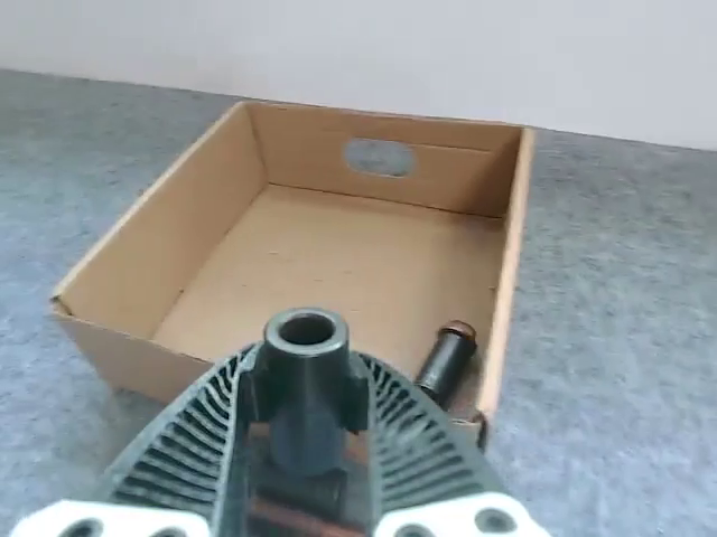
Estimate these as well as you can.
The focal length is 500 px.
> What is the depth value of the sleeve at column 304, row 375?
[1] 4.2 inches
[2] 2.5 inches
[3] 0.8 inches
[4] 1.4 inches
1
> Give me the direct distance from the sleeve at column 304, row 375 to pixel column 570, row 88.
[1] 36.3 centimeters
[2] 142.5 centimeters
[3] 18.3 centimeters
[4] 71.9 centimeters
1
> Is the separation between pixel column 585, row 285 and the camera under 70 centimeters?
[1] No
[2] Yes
2
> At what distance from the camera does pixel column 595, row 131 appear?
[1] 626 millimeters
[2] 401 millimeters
2
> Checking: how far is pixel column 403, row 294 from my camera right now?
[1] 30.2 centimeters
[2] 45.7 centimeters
1
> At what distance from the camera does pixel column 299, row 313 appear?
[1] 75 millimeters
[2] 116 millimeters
2
